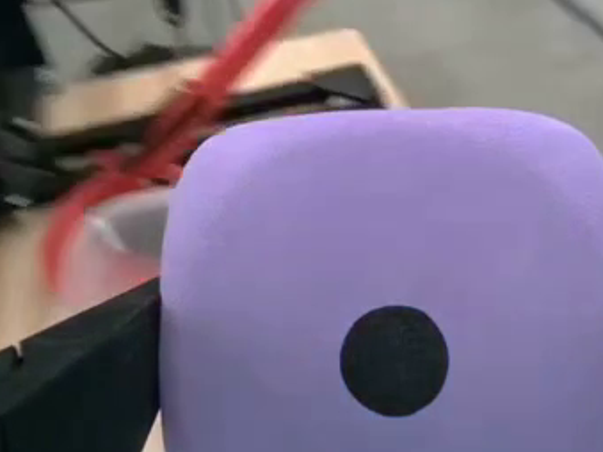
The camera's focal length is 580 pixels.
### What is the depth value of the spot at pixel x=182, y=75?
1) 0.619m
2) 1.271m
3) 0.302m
1)

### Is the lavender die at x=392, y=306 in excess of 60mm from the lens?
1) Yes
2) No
1)

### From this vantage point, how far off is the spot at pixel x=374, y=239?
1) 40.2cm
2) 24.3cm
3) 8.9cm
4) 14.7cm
3)

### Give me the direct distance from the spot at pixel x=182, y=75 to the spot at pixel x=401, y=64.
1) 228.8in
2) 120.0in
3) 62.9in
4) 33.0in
3)

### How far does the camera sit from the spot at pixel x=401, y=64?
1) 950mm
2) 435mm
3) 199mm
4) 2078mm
4)

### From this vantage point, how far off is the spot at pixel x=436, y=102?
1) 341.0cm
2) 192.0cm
2)

